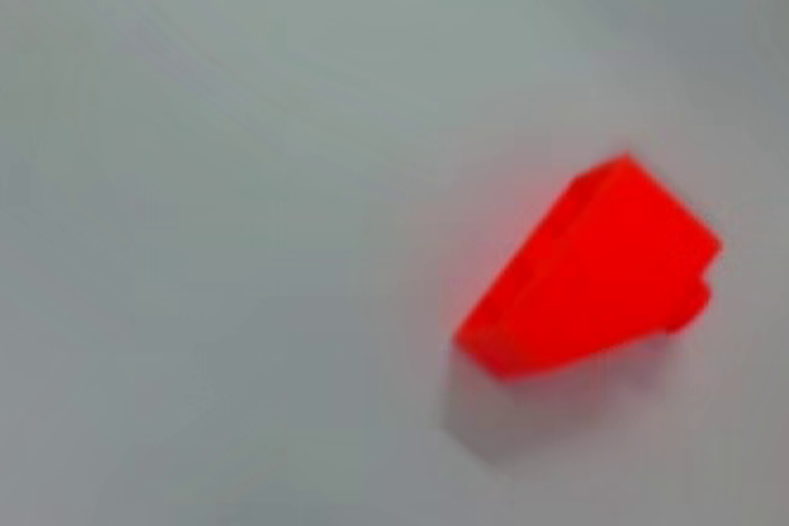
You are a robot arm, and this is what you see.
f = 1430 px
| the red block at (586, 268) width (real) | 2.2 cm |
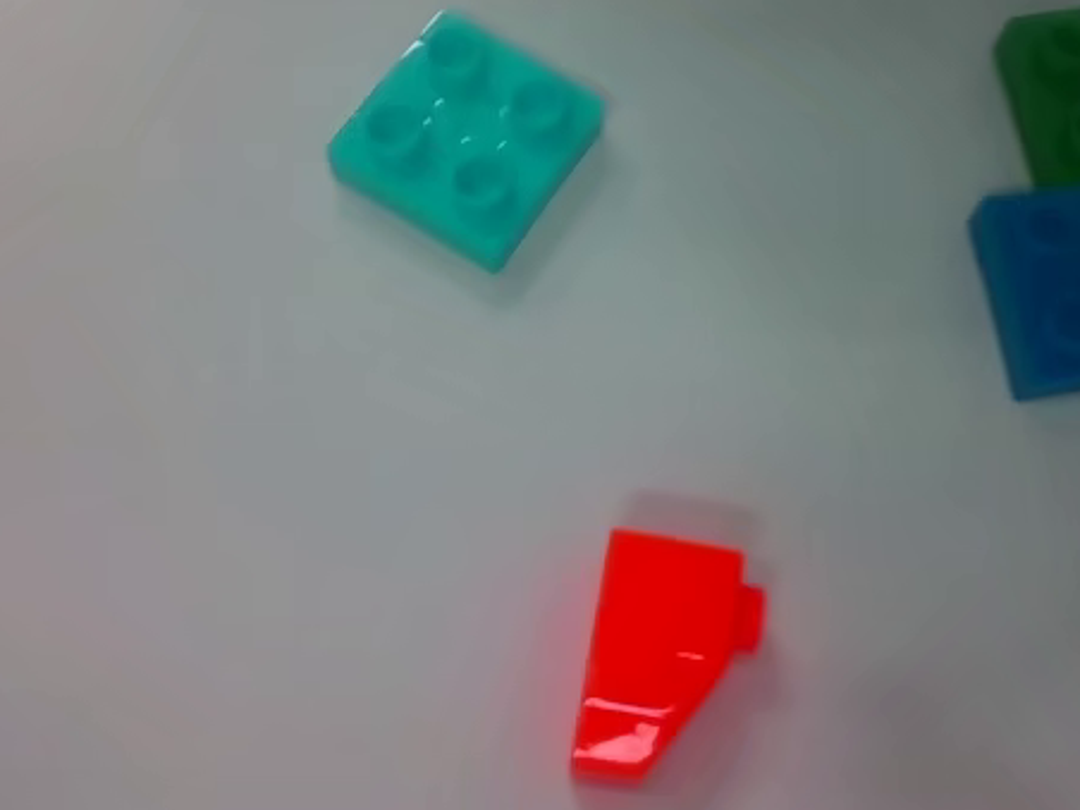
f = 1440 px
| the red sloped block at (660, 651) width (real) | 1.8 cm |
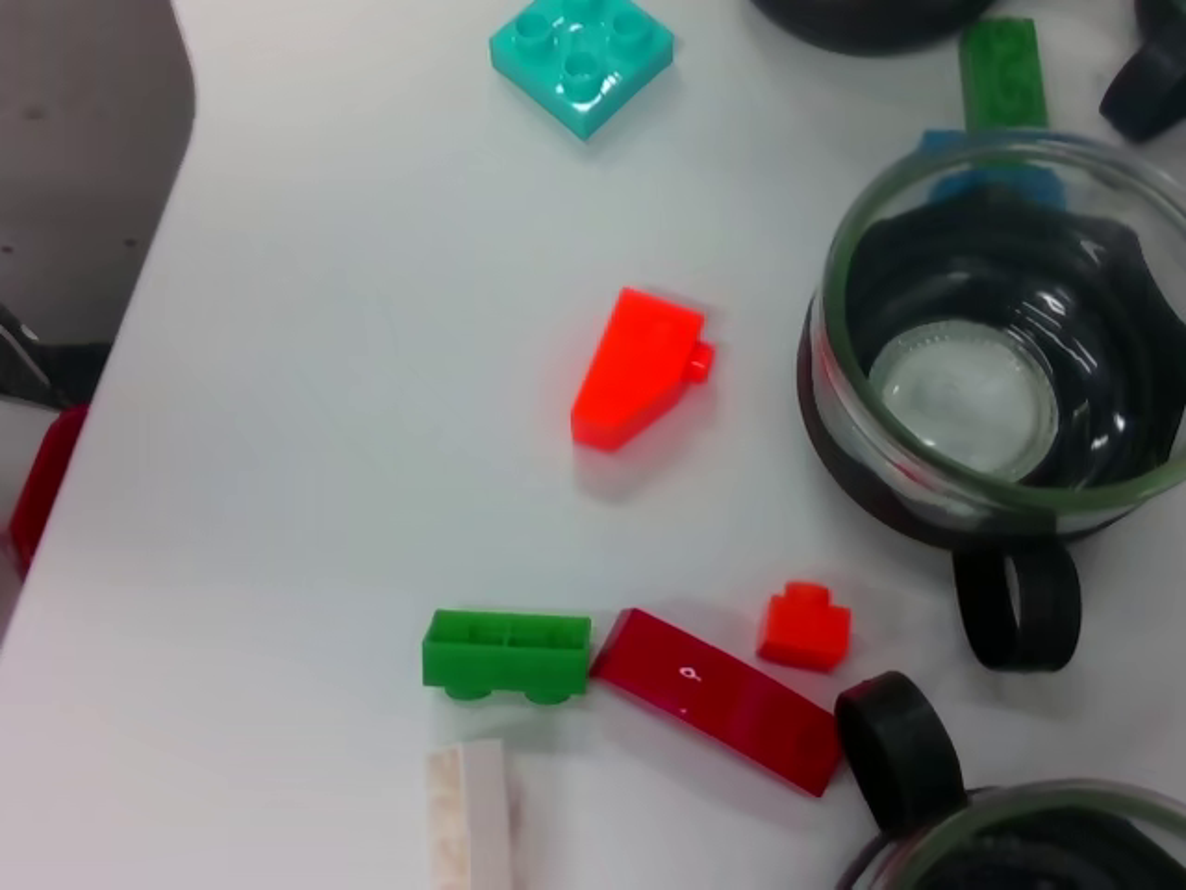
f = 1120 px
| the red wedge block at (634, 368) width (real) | 2.0 cm |
